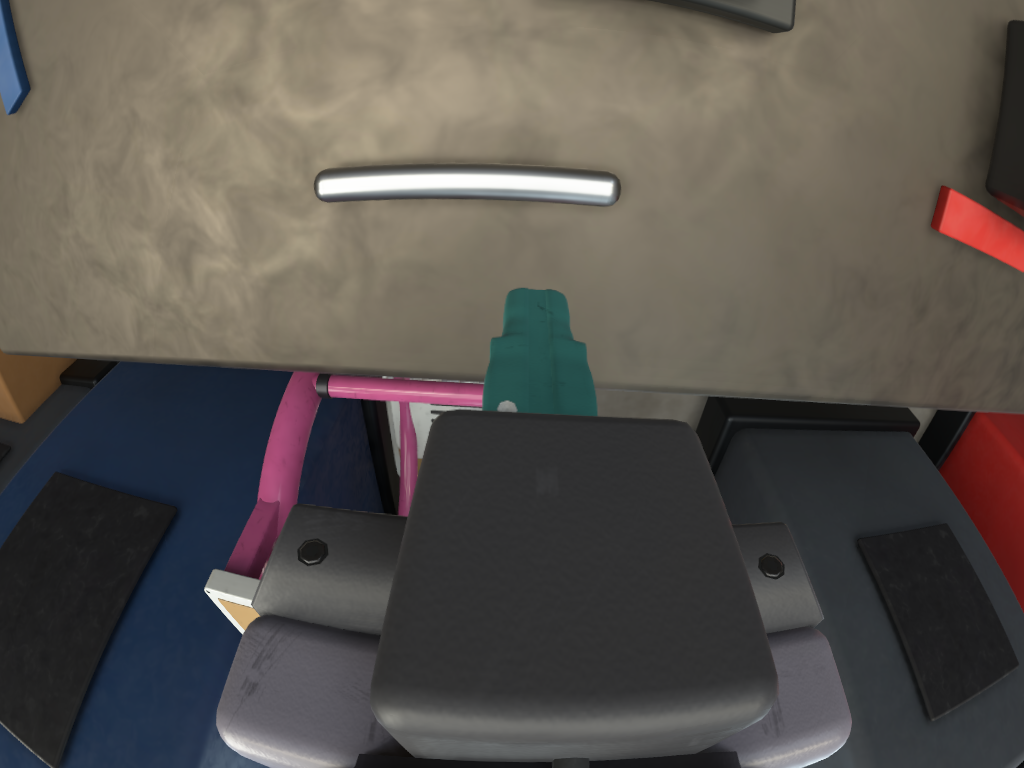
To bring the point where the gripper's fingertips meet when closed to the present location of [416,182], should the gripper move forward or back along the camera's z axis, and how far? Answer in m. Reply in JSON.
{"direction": "forward", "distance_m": 0.116}

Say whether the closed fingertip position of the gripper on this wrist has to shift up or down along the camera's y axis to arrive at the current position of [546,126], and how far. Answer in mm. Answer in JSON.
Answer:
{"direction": "up", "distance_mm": 151}

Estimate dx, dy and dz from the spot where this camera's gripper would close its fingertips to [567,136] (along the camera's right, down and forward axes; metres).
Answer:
(0.030, -0.145, 0.118)

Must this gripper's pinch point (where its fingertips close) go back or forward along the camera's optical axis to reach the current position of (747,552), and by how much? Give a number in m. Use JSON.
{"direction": "back", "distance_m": 0.106}

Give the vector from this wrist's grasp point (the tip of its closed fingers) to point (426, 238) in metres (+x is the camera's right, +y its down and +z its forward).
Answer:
(-0.074, -0.083, 0.165)

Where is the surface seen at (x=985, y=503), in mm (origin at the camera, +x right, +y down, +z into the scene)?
(1904, 480, 1080)

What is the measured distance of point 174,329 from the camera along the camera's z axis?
1.248 feet

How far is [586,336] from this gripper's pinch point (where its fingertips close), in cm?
21.7

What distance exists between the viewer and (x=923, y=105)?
0.738 ft

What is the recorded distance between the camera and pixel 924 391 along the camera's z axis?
393mm

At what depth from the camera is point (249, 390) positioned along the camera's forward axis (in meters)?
1.08

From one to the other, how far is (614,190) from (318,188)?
0.676 ft

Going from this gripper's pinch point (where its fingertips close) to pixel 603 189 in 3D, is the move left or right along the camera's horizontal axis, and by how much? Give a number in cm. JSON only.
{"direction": "right", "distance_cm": 5.2}

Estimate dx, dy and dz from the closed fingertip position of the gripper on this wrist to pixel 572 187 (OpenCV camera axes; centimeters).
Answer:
(3.2, -10.3, 11.6)

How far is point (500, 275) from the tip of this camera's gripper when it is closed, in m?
0.19

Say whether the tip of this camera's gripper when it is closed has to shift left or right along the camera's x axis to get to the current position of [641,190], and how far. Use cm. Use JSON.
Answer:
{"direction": "right", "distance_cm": 8.6}

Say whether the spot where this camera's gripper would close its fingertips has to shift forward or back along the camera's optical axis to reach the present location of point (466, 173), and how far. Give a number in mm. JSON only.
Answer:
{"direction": "forward", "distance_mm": 114}

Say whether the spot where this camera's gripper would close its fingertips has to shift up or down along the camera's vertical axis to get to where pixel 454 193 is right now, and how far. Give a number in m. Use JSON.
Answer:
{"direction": "up", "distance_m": 0.101}

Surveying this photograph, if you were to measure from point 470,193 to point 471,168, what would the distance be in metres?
0.02

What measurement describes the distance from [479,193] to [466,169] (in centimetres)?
1.9
